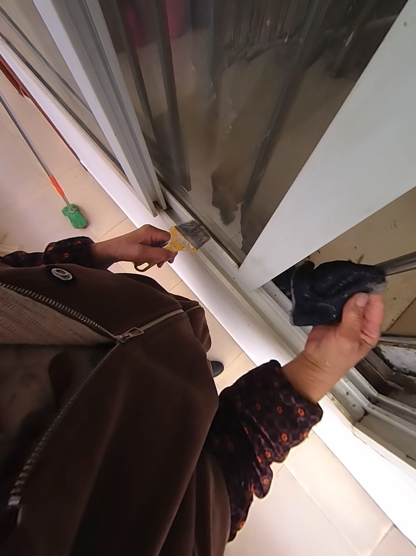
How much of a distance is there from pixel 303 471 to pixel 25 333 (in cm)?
195.1

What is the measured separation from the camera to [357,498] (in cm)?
117.8

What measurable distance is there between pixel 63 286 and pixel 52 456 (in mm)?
151

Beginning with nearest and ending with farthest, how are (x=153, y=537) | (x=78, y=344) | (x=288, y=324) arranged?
(x=153, y=537)
(x=78, y=344)
(x=288, y=324)

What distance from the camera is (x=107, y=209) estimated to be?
5.696 ft

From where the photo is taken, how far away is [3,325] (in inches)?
5.37

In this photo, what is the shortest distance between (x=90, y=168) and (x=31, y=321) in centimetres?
168.1

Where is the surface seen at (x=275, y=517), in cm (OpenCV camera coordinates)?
(44.6, 158.5, 136.0)

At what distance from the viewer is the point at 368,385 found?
389mm

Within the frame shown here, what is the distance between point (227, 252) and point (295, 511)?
190.4cm

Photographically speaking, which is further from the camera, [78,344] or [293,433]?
[293,433]

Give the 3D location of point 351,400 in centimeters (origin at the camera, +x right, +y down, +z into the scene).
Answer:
(28.3, 24.1, 40.3)

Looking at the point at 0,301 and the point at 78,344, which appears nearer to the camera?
the point at 0,301

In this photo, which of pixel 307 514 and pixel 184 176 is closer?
pixel 184 176

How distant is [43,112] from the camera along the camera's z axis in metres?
1.114

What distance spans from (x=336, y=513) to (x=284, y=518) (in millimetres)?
341

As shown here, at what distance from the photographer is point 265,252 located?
9.43 inches

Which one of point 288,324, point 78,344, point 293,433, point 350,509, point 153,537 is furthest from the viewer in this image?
point 350,509

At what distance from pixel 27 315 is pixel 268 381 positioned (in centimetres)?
28.7

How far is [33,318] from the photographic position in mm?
148

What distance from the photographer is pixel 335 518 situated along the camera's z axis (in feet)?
3.987

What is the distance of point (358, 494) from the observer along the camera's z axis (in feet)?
3.865

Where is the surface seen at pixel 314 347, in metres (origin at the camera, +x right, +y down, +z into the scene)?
(0.149, 0.097, 0.287)
